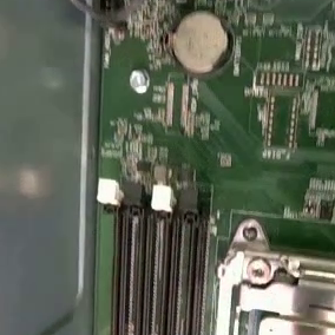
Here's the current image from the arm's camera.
[request] Judging from the image, how far is the spot at <270, 149> from the spot at <53, 268> (centimetres)? Leave out the unit.
[reply] 8.8
[request] Estimate the camera's range to the spot at <48, 330>. Answer in centimetres. Leave out the unit.
[reply] 16.8
[request] Can you tell how far the spot at <268, 74> is from the camera (centimetres)? Leave out the unit.
[reply] 16.1
[request] Depth to the spot at <270, 149>, please. Answer in centimetres. Leave out the unit.
[reply] 16.4
[request] How far into the scene is the spot at <269, 304>, counting from the camera (centimetres)? Leave out the unit.
[reply] 16.1
[request] Taking depth into account, what's the distance between the spot at <269, 304> and the spot at <268, 74> (centimetres)? Leave out the unit.
[reply] 8.1
